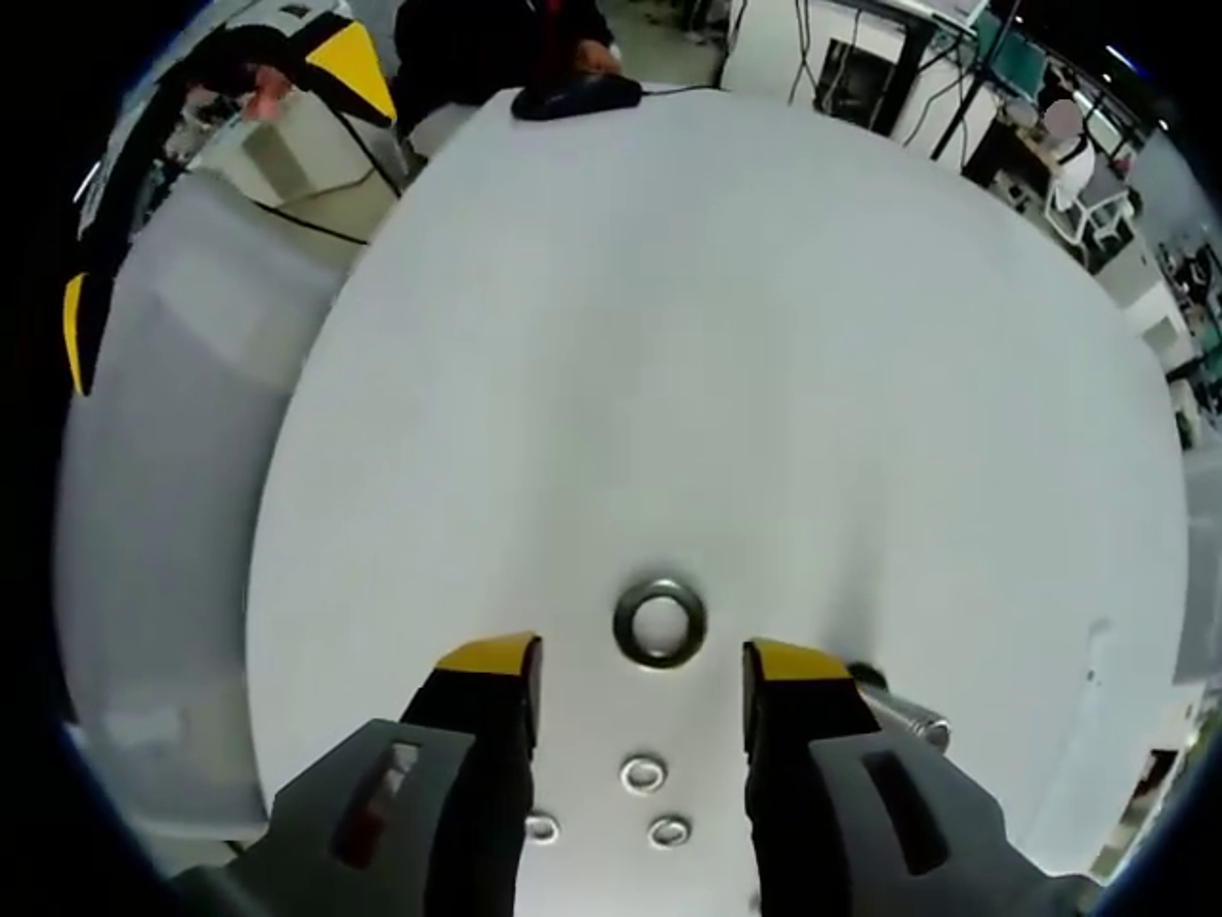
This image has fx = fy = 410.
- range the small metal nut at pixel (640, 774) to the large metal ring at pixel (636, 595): 3.0 inches
